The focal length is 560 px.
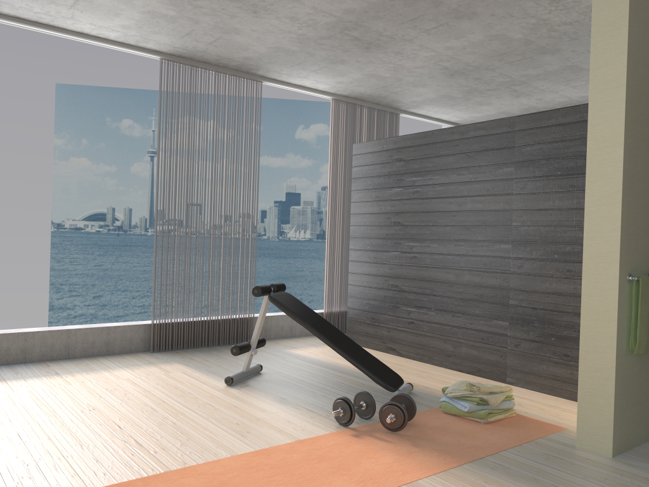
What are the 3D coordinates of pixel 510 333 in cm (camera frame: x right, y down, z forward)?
(148, 71, 448)

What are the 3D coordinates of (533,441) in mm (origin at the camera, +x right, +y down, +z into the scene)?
(1192, 1123, 3197)

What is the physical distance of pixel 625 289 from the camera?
302 cm

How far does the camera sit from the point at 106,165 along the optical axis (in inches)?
1324

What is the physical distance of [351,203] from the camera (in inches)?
238

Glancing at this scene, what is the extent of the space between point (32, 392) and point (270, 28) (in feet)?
10.5

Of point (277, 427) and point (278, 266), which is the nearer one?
point (277, 427)

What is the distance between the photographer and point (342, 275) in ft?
21.6

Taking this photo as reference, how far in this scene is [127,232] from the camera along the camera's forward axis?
3384 centimetres

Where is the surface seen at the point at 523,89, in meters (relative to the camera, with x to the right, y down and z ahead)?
(2.11, -1.63, 5.96)

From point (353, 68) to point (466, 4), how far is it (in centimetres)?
168

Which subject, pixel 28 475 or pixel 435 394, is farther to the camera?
pixel 435 394

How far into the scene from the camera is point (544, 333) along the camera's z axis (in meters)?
4.24

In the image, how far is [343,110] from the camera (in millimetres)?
6548

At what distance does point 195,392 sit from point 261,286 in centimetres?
87

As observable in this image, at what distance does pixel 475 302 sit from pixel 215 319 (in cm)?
252

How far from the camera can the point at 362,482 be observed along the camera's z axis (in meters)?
2.56

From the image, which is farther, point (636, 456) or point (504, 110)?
point (504, 110)

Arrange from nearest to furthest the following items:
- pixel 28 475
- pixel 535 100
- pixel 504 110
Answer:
pixel 28 475 < pixel 535 100 < pixel 504 110

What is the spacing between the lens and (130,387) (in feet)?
13.2

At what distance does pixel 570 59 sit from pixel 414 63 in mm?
1362

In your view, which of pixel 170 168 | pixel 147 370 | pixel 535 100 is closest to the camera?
pixel 147 370

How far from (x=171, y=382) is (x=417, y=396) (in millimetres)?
1817
